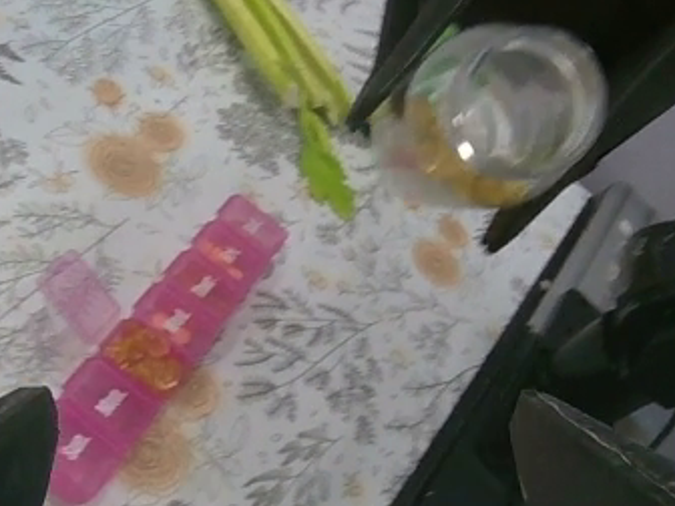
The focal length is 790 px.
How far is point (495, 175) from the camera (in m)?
0.199
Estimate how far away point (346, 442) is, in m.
0.422
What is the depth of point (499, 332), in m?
0.533
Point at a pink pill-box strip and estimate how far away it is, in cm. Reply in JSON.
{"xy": [109, 408], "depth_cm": 33.9}
